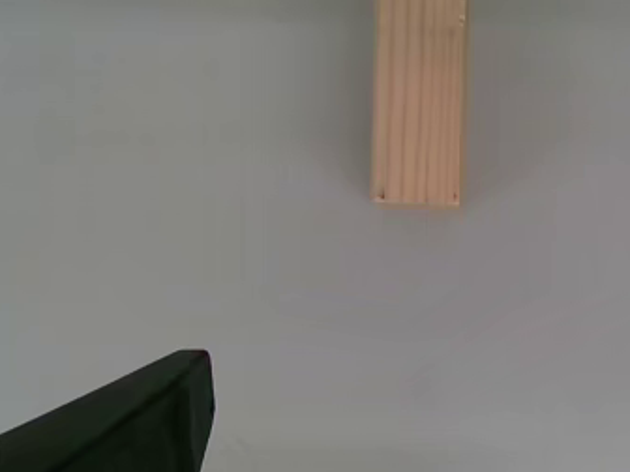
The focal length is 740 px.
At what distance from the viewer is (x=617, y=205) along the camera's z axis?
12.33 inches

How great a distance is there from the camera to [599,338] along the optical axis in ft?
1.04

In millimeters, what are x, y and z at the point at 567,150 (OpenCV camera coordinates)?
(108, -37, 309)

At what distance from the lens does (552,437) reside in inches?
12.57

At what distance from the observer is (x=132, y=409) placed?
0.281ft

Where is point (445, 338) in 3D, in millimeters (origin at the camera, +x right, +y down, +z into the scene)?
(58, 46, 326)

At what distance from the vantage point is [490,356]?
0.33 m

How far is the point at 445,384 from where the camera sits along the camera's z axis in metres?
0.33

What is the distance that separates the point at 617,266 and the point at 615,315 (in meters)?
0.02

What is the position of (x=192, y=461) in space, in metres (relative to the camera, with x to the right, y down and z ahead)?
(-0.016, 0.030, 0.100)

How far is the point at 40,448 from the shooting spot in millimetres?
76

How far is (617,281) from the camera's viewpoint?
0.32 m

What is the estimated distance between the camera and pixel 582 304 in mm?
318

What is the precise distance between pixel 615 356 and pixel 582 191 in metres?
0.08

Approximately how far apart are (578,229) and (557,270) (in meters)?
0.02
